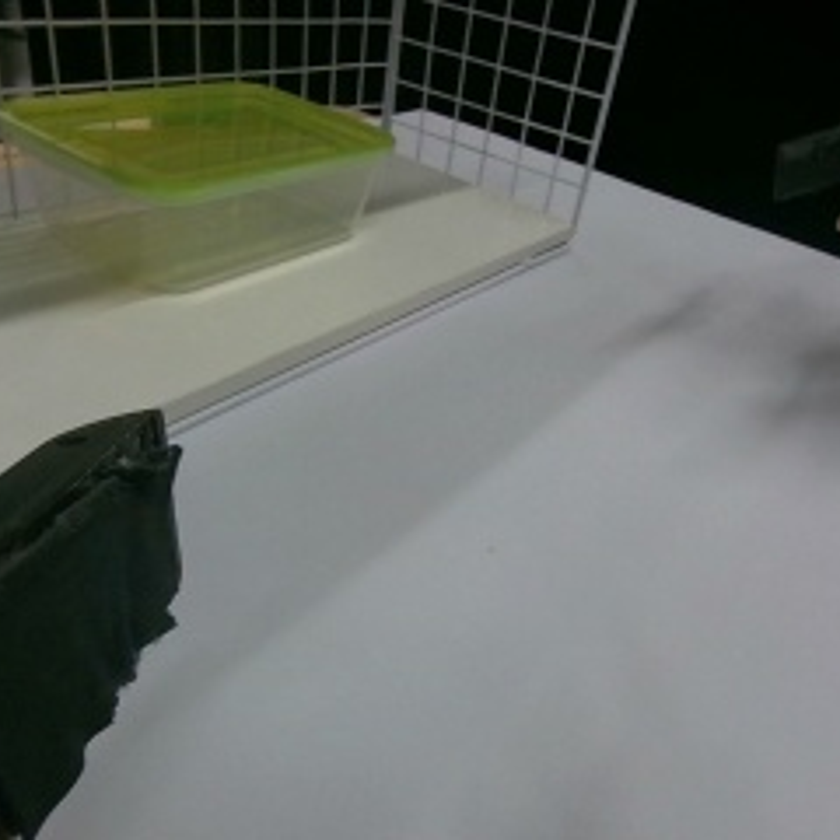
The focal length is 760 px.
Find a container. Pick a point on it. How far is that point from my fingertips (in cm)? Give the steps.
Where the fingertips would meet: at (526, 470), depth ≈ 11.4 cm
Container: at (201, 180), depth ≈ 28.2 cm
Ahead = object depth - fingertip depth = 28.2 - 11.4 = 16.8 cm
Right of the fingertips ≈ -10.7 cm
Down from the fingertips ≈ -9.7 cm
Distance = √(ahead² + right² + down²) = √(16.8² + (-10.7)² + (-9.7)²) = 22.2 cm
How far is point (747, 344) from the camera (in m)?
0.405
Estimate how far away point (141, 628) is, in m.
0.081
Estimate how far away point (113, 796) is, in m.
0.159
